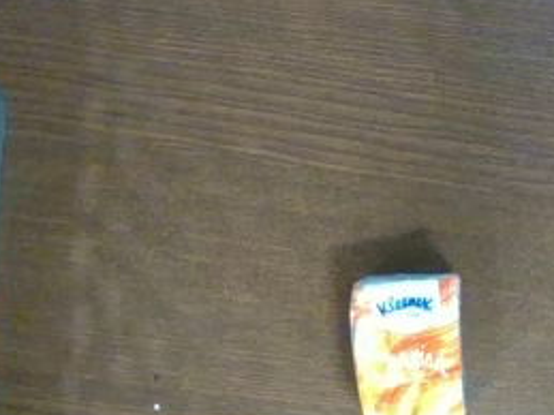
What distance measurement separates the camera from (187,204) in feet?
1.26

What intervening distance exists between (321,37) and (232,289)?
0.14 m

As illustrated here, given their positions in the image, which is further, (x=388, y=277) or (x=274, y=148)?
(x=274, y=148)

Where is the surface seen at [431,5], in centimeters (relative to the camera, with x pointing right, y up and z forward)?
(8.2, 10.5, 36.9)

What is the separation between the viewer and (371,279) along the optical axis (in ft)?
1.14

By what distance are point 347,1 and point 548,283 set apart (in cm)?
18.3

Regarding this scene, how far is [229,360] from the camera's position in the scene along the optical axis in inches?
14.80

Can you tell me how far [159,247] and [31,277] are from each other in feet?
0.24

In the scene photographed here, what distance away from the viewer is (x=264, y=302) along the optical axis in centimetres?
37.5

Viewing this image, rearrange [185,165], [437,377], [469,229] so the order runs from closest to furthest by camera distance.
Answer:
1. [437,377]
2. [469,229]
3. [185,165]

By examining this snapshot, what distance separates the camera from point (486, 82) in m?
0.36

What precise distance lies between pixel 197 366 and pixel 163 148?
0.390 ft

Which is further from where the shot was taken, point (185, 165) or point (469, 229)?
point (185, 165)

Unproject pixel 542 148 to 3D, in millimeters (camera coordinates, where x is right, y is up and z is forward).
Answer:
(139, 31, 356)

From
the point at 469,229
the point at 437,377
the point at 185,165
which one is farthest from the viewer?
the point at 185,165

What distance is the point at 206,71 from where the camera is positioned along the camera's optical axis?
38.6cm

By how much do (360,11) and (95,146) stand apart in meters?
0.16

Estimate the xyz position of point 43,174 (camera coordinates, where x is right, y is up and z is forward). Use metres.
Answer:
(-0.124, 0.017, 0.397)

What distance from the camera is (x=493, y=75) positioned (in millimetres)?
362

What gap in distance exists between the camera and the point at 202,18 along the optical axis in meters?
0.39

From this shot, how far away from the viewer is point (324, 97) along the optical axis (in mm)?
375

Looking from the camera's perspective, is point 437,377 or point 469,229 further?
point 469,229

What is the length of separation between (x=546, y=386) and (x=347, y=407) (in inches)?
4.22
